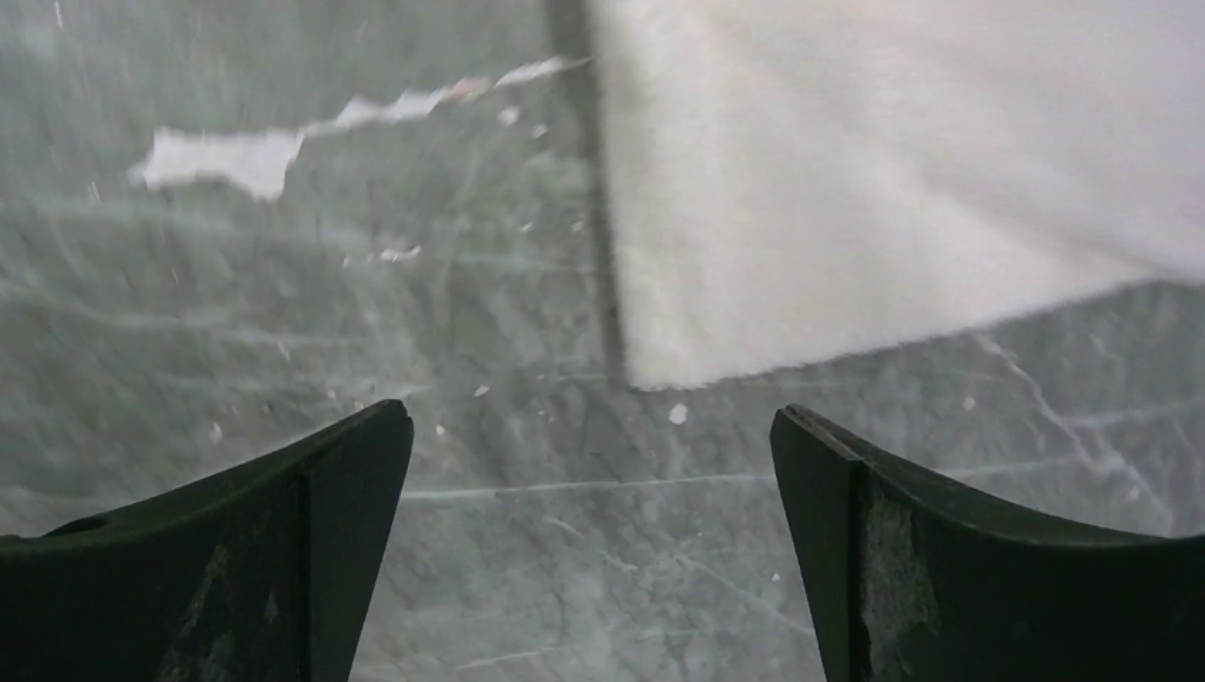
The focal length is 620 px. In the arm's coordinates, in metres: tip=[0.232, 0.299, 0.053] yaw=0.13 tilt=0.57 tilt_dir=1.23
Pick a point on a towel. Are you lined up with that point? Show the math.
Towel: pixel (905, 169)
Spot straight below the gripper: (552, 342)
Offset right in the picture ≈ 0.113 m
Offset up in the picture ≈ 0.051 m
Picture right, in the arm's axes = (cos(yaw), sin(yaw)) = (cos(0.13), sin(0.13)) = (0.992, 0.130)
Picture up, in the arm's axes = (-sin(yaw), cos(yaw)) = (-0.130, 0.992)
Move = offset right × picture right + offset up × picture up = 0.113 × (0.992, 0.130) + 0.051 × (-0.130, 0.992) = (0.105, 0.065) m
Goal = tip + move = (0.232, 0.299) + (0.105, 0.065) = (0.337, 0.364) m
Distance to move = √(0.105² + 0.065²) = 0.123 m
Lined up (within 0.02 m)? 0.123 ≥ 0.02, so no
